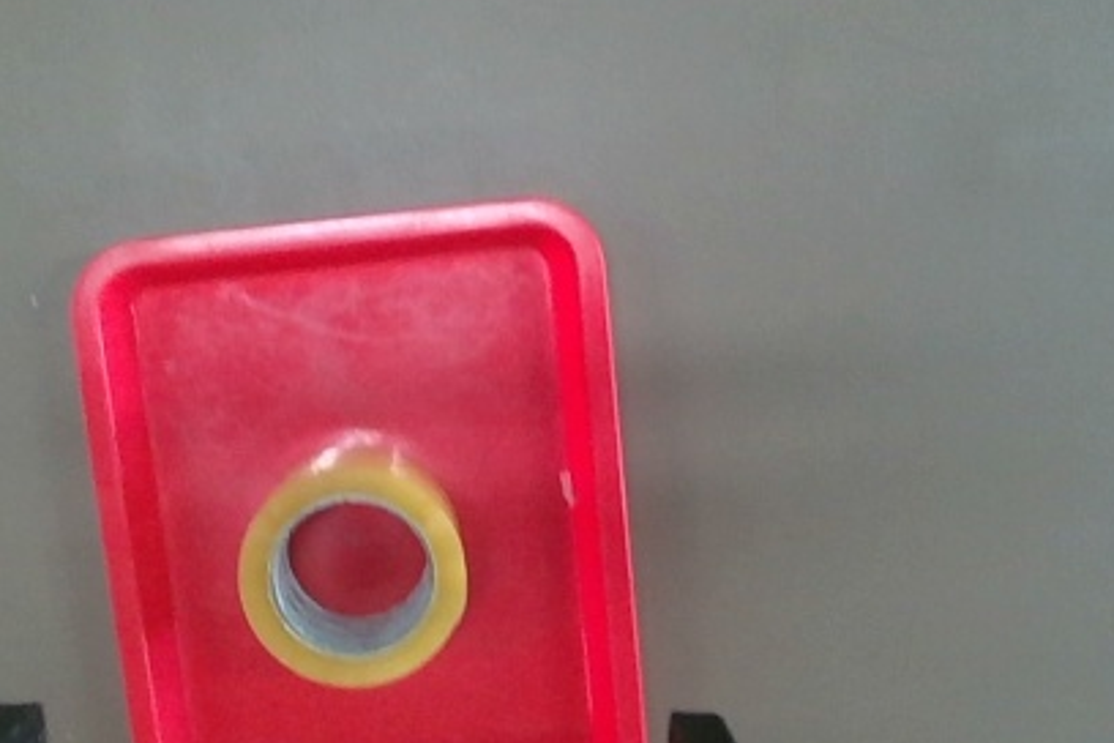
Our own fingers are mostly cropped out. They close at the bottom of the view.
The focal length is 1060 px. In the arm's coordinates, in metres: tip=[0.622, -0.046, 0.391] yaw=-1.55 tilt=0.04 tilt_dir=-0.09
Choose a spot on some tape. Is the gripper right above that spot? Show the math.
Tape: at (353, 591)
Where the gripper would land: (407, 412)
Error right in the image ≈ -0.031 m
Error up in the image ≈ -0.098 m
Image right, in the arm's axes = (cos(yaw), sin(yaw)) = (cos(-1.55), sin(-1.55)) = (0.021, -1.000)
Image up, in the arm's axes = (-sin(yaw), cos(yaw)) = (1.000, 0.021)
Move = error right · image right + error up · image up = -0.031 · (0.021, -1.000) + (-0.098) · (1.000, 0.021) = (-0.099, 0.029) m
New position = tip + move = (0.622, -0.046) + (-0.099, 0.029) = (0.523, -0.017) m
Distance to move = √((-0.099)² + 0.029²) = 0.103 m
Lined up (within 0.02 m)? 0.103 ≥ 0.02, so no
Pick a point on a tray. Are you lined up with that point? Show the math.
Tray: at (353, 230)
Where the gripper would land: (407, 412)
Error right in the image ≈ -0.026 m
Error up in the image ≈ 0.095 m
Image right, in the arm's axes = (cos(yaw), sin(yaw)) = (cos(-1.55), sin(-1.55)) = (0.021, -1.000)
Image up, in the arm's axes = (-sin(yaw), cos(yaw)) = (1.000, 0.021)
Move = error right · image right + error up · image up = -0.026 · (0.021, -1.000) + 0.095 · (1.000, 0.021) = (0.094, 0.028) m
New position = tip + move = (0.622, -0.046) + (0.094, 0.028) = (0.716, -0.018) m
Distance to move = √(0.094² + 0.028²) = 0.098 m
Lined up (within 0.02 m)? 0.098 ≥ 0.02, so no
